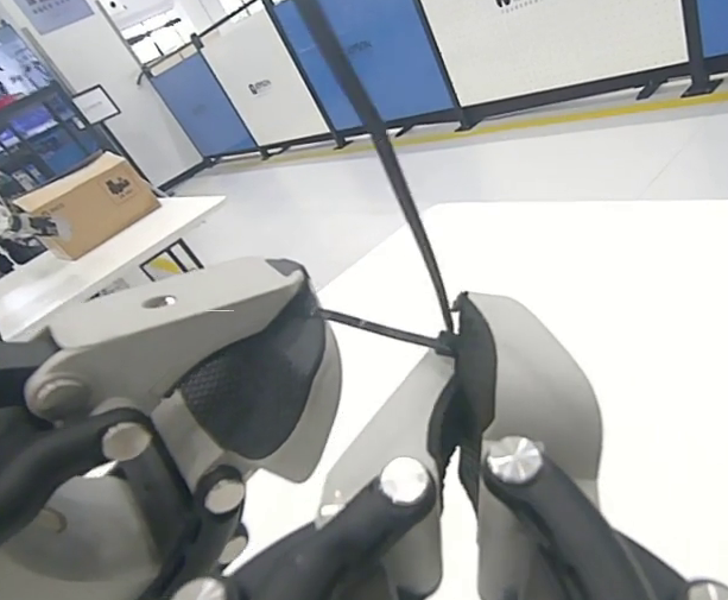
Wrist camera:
Prompt: Is it the case that the point at [584, 531] is closer to the camera than the cardboard box located at [89, 204]?
Response: yes

Prompt: Hey, which is nearer the camera, the point at [314, 140] or the point at [581, 193]?
Response: point at [581, 193]

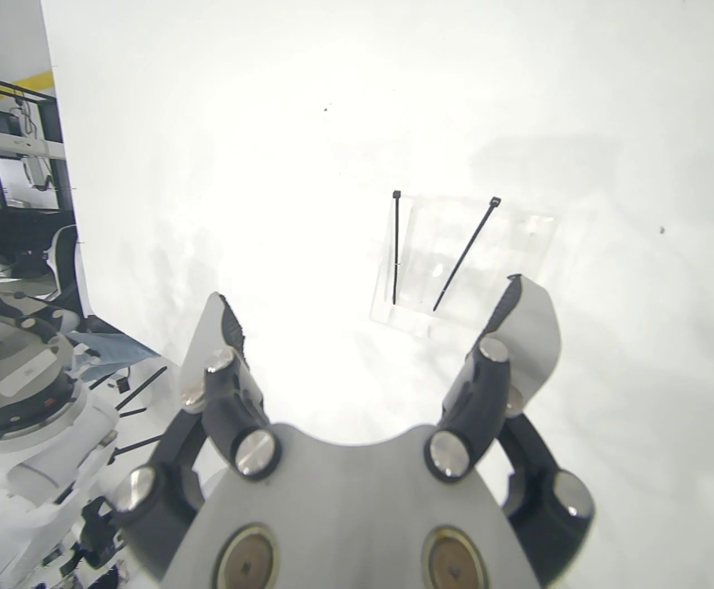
Prompt: Is it the case that the point at [344, 93] is closer to the camera than the point at [476, 393]?
Response: no

Prompt: Hey, which is nearer the camera, the point at [578, 171] or the point at [309, 117]?
Response: point at [578, 171]

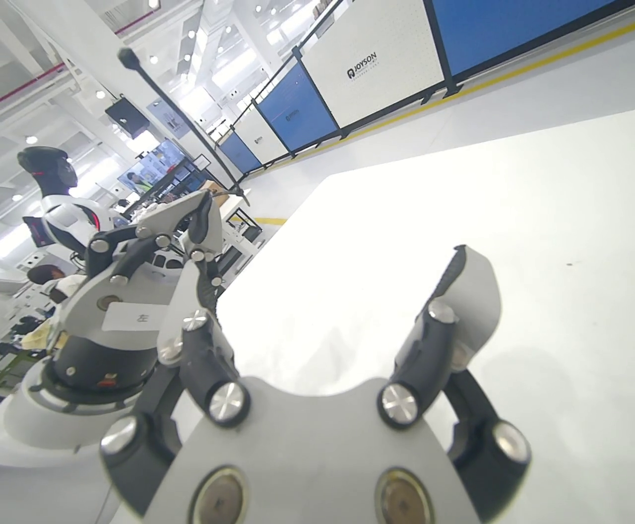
Prompt: Is it the case that the point at [340, 344] is closer to the camera than the point at [122, 77]?
Response: yes

Prompt: Hey, which is nearer the camera, the point at [207, 45] or the point at [489, 92]?
Response: point at [489, 92]

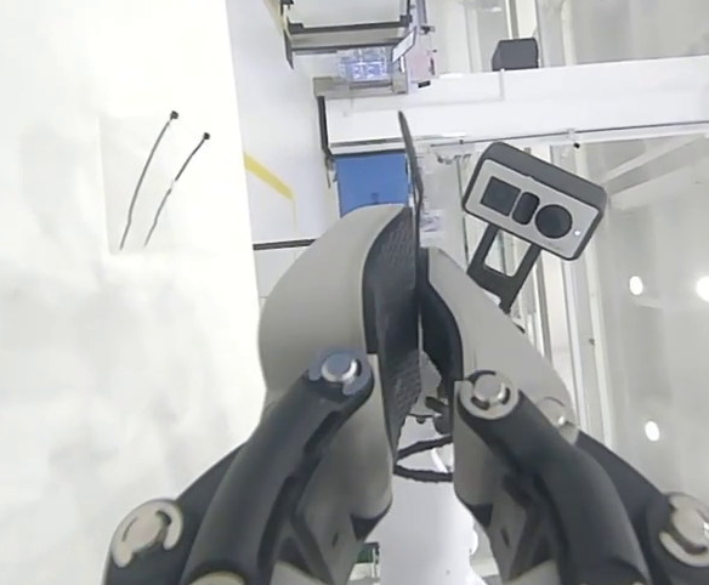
Prompt: Is it the case that the point at [336, 77] is closer to the camera than the point at [41, 15]?
Response: no

Prompt: Hey, which is nearer the camera, the point at [316, 415] or the point at [370, 47]?
Response: point at [316, 415]

